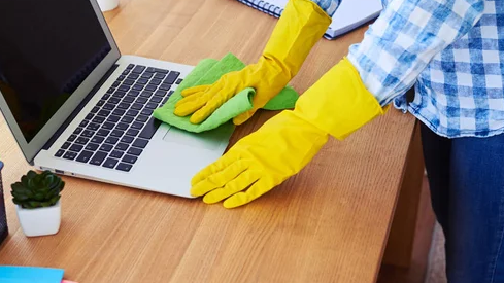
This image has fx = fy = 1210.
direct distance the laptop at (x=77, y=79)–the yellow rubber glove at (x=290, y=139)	0.31 m
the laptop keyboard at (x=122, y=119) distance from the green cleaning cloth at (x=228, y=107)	0.14 m
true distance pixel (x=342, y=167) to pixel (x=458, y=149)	0.14 m
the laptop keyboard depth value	1.54 m
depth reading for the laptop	1.57 m
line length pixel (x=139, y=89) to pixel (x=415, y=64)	0.40 m
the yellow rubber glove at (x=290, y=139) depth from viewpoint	1.43 m
